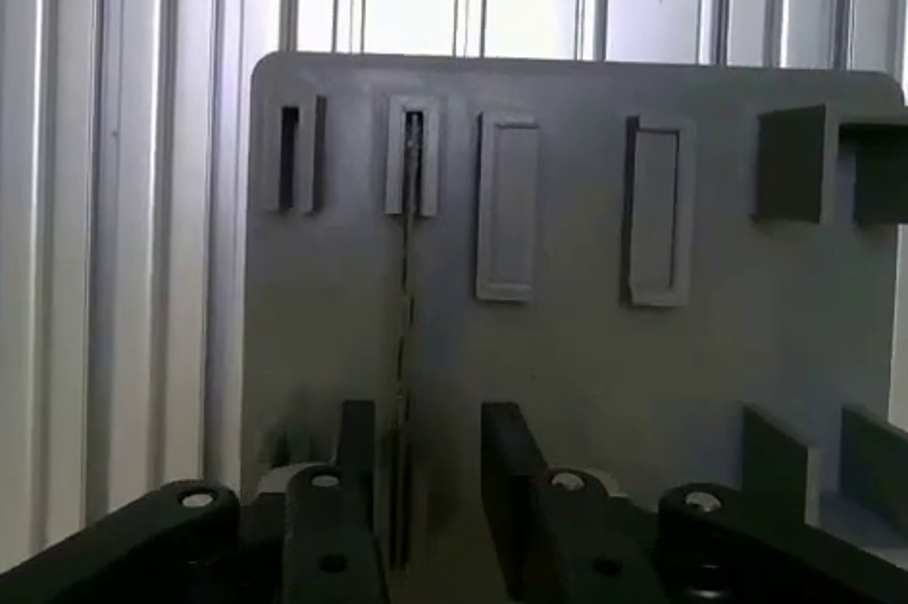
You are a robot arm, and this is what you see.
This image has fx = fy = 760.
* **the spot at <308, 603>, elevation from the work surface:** 0.174 m.
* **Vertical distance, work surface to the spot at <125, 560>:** 0.165 m.
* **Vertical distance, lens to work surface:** 0.250 m.
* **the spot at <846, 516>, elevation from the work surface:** 0.024 m.
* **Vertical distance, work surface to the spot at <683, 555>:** 0.151 m.
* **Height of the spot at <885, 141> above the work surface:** 0.022 m.
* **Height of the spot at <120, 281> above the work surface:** 0.000 m.
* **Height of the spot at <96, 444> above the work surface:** 0.000 m.
